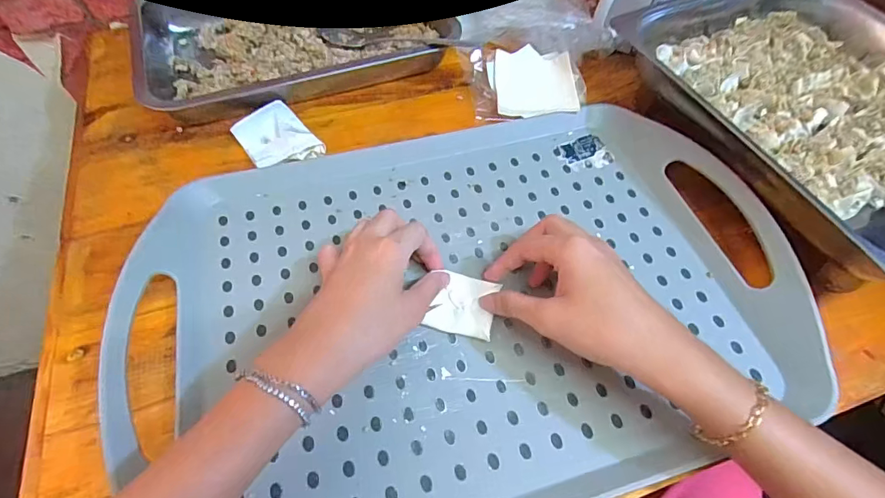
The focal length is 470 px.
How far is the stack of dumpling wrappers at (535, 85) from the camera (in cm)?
46.3
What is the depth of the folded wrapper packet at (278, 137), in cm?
42.5
